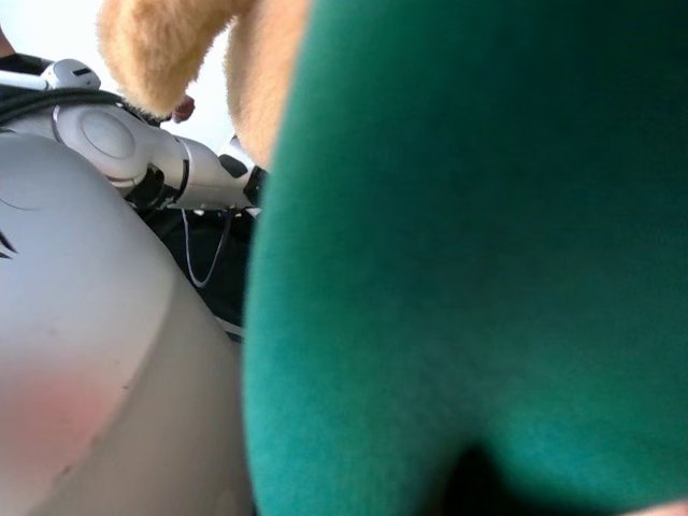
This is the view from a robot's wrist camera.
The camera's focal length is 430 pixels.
pixel column 670, row 375 z-depth:
2.1 inches
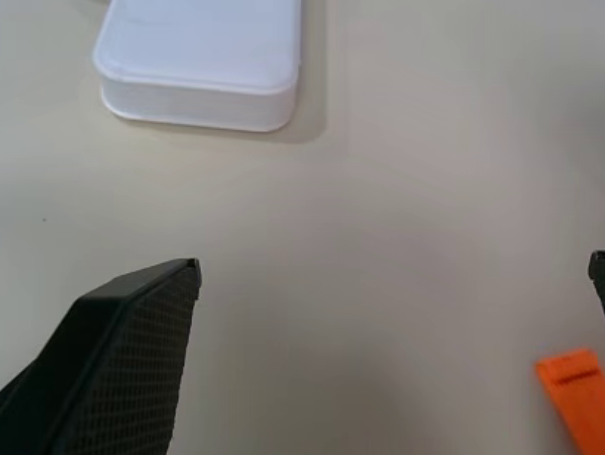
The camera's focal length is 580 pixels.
pixel column 157, row 346 z-depth:
3.3 inches
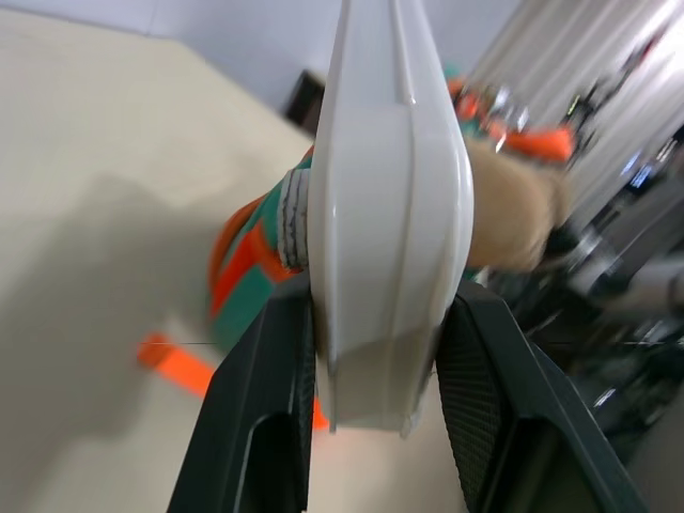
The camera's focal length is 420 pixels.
pixel column 419, row 192 z-depth:
2.7 inches
